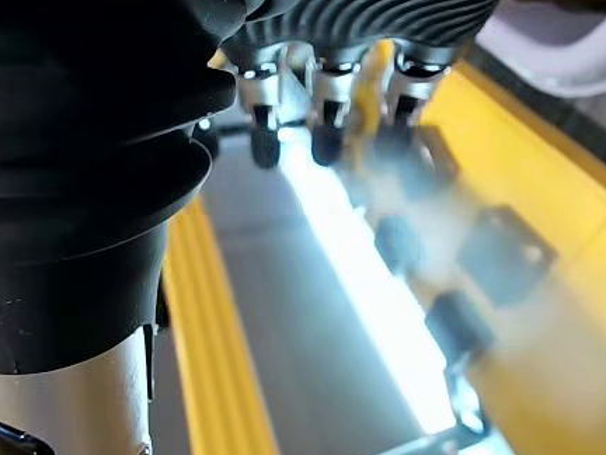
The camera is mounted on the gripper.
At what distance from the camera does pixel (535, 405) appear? Around 55.6 centimetres.
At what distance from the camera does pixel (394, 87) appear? Around 15.8 centimetres.
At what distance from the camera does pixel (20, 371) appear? Around 6.7 centimetres.
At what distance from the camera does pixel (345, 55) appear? Around 13.0 centimetres.
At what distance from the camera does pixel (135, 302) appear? Around 7.3 centimetres.
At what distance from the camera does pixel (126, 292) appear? Around 7.0 centimetres.
